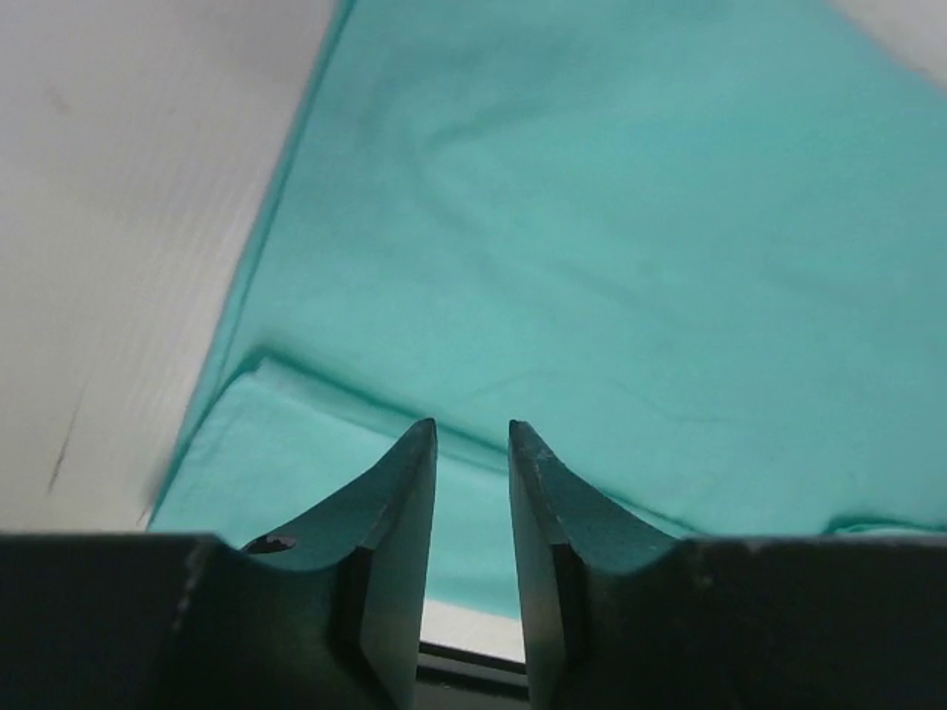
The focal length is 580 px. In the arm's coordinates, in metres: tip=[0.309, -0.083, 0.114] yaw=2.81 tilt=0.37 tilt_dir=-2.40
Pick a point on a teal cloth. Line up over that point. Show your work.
Teal cloth: at (639, 228)
Where the gripper would land: (429, 274)
Gap right in the picture ≈ 0.086 m
Gap up in the picture ≈ 0.014 m
Picture right, in the arm's axes = (cos(yaw), sin(yaw)) = (cos(2.81), sin(2.81)) = (-0.946, 0.326)
Picture up, in the arm's axes = (-sin(yaw), cos(yaw)) = (-0.326, -0.946)
Move = gap right · picture right + gap up · picture up = 0.086 · (-0.946, 0.326) + 0.014 · (-0.326, -0.946) = (-0.086, 0.015) m
New position = tip + move = (0.309, -0.083) + (-0.086, 0.015) = (0.223, -0.068) m
Distance to move = √((-0.086)² + 0.015²) = 0.087 m
Lined up already (within 0.02 m)? 0.087 ≥ 0.02, so no
